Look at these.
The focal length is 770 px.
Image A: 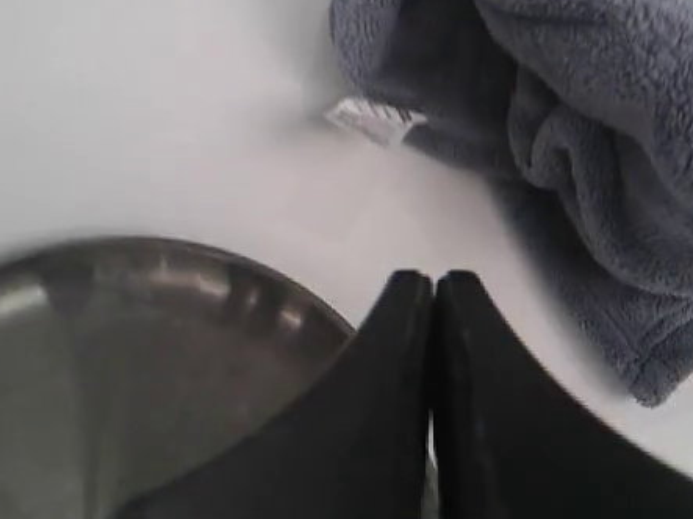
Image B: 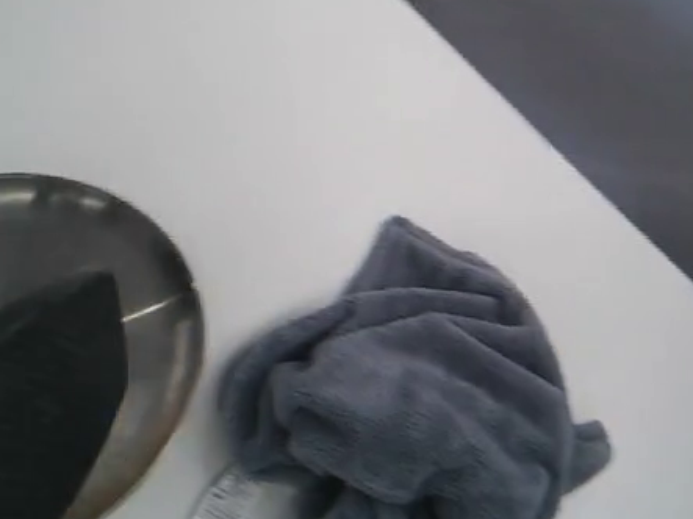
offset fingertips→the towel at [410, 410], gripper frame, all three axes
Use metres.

Left: 0.006 m, down: 0.244 m, forward: 0.290 m

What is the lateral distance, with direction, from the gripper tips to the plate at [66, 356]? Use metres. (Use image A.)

Left: 0.142 m

